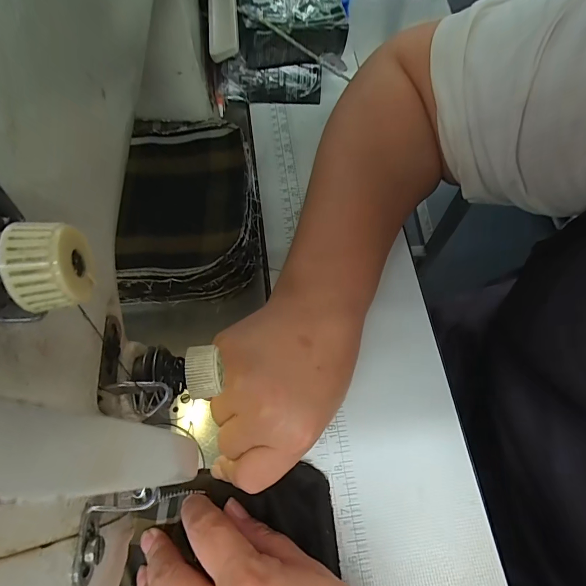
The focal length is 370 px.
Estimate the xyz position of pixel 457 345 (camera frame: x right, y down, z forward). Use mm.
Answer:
(177, 56, 394)

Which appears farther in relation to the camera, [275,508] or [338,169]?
[338,169]

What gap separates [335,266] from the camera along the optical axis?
0.229 m

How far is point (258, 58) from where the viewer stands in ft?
1.084

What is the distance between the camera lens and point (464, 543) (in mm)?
220

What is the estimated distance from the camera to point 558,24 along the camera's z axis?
20.8cm

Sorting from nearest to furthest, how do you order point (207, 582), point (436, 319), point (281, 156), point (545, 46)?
point (207, 582)
point (545, 46)
point (281, 156)
point (436, 319)

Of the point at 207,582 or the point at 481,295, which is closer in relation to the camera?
the point at 207,582

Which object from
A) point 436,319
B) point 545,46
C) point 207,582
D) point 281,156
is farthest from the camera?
point 436,319

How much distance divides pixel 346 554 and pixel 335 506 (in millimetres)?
26

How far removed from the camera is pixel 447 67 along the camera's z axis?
9.84 inches

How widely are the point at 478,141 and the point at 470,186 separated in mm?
35

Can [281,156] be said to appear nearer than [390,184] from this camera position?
No

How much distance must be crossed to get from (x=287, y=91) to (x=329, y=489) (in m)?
0.341

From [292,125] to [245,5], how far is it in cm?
9.7

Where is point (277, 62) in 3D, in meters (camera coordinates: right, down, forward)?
(-0.013, -0.203, 0.336)

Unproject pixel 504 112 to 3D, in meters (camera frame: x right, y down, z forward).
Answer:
(0.132, -0.113, 0.235)

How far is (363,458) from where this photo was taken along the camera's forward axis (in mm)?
241

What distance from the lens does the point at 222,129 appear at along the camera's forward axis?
268 millimetres

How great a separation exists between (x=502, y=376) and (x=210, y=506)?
0.248 metres

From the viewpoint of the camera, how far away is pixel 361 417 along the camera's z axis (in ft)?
0.826

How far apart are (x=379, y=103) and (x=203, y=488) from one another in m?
0.278

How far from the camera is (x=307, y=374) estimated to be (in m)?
0.195
